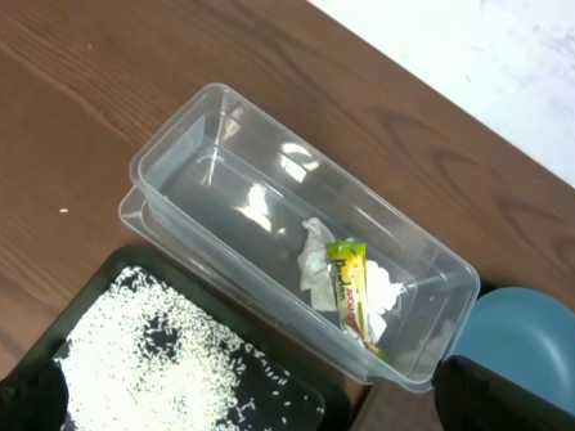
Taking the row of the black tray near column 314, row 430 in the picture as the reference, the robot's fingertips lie above it.
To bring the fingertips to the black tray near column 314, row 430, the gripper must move 6.6cm to the right, 28.2cm down and 21.1cm forward.
